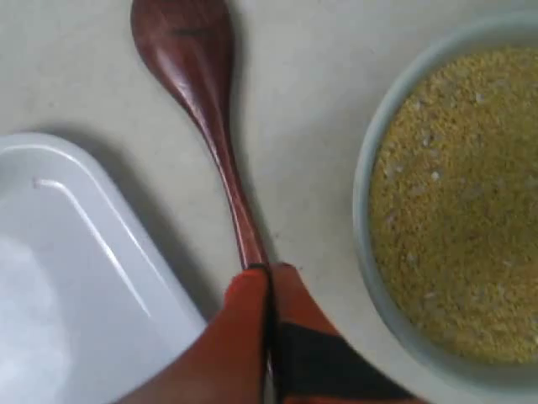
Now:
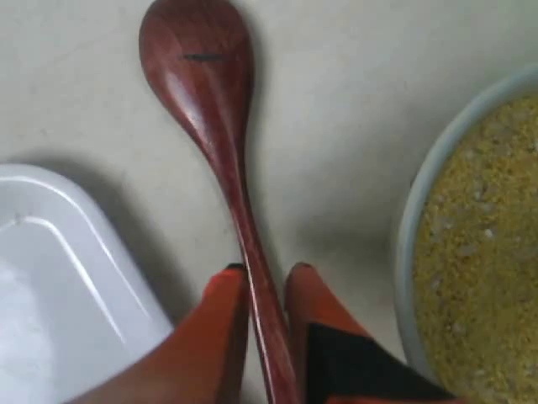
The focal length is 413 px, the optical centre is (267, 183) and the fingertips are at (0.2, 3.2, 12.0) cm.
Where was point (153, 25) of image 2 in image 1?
[143, 3]
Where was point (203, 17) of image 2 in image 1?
out of view
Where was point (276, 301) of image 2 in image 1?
[262, 249]
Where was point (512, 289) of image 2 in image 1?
[460, 227]
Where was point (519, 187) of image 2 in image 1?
[461, 134]
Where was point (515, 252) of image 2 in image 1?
[461, 192]
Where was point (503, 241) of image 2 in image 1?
[448, 183]
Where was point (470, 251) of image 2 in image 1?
[420, 191]
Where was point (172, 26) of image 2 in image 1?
[159, 4]
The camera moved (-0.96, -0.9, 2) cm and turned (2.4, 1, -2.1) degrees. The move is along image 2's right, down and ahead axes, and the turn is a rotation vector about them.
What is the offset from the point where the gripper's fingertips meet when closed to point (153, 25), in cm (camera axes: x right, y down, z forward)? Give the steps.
In image 1: (143, 3)
Lens distortion: small
With the camera's turn undone = (143, 3) rotated by (-2.4, -1, 2.1) degrees = (144, 18)
Parallax in x = 144 − 153 = -9 px, too small to triangulate
Depth by eye ≈ 14.0 cm
Right of the camera = (x − centre x) × depth / focal length = (153 − 267) × 14.0 / 413 = -3.9 cm
Down from the camera = (y − centre y) × depth / focal length = (25 − 183) × 14.0 / 413 = -5.4 cm
From the fingertips = (right, down, depth) − fingertips = (-3.9, -5.4, 14.0) − (0.2, 3.2, 12.0) = (-4.1, -8.6, 2.0) cm
Is that point where the fingertips would close? no
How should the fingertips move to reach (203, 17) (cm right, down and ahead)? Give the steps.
In image 1: out of view, so can't triangulate
Depth by eye ≈ 14.1 cm
Right of the camera = (x − centre x) × depth / focal length = (203 − 267) × 14.1 / 413 = -2.2 cm
Down from the camera = (y − centre y) × depth / focal length = (17 − 183) × 14.1 / 413 = -5.7 cm
From the fingertips = (right, down, depth) − fingertips = (-2.2, -5.7, 14.1) − (0.2, 3.2, 12.0) = (-2.4, -8.9, 2.1) cm
Is that point where the fingertips would close? no
